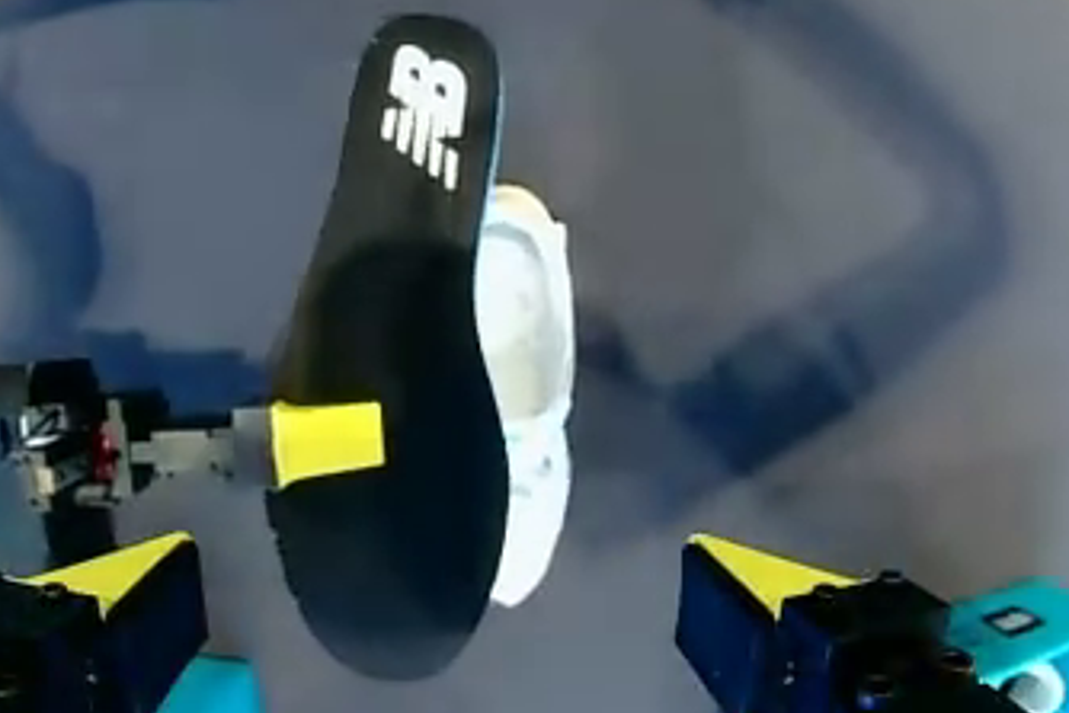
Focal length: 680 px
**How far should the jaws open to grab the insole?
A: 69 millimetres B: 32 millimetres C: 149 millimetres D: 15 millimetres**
A

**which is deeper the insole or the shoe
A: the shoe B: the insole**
A

